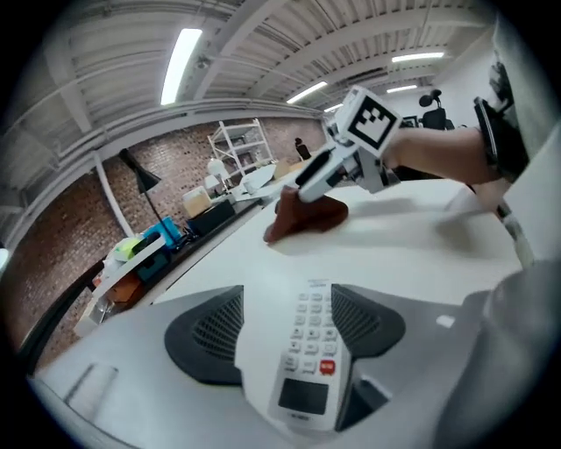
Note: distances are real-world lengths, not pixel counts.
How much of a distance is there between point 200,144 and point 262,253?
10.085 feet

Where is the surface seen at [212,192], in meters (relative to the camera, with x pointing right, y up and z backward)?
(-1.351, 0.564, -2.313)

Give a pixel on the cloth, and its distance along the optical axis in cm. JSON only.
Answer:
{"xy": [306, 215], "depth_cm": 25.7}

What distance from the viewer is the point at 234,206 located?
80.0 centimetres

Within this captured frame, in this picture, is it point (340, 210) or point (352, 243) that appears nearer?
point (352, 243)

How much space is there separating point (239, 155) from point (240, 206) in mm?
2701

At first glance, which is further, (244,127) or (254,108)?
(254,108)

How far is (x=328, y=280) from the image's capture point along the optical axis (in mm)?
159

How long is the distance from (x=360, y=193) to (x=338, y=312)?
0.332 m

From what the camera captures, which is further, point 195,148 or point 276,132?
point 276,132

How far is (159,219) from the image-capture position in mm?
448

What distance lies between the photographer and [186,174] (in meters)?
2.108

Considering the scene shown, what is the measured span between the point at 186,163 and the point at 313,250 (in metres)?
2.919

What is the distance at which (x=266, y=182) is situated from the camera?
43.25 inches

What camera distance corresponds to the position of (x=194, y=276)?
0.265 m

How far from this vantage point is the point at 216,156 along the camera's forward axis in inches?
97.52

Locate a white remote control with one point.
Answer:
(306, 359)

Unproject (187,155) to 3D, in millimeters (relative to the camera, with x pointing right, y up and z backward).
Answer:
(-1868, 1287, -2076)

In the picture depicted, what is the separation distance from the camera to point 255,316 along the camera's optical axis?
0.148 metres
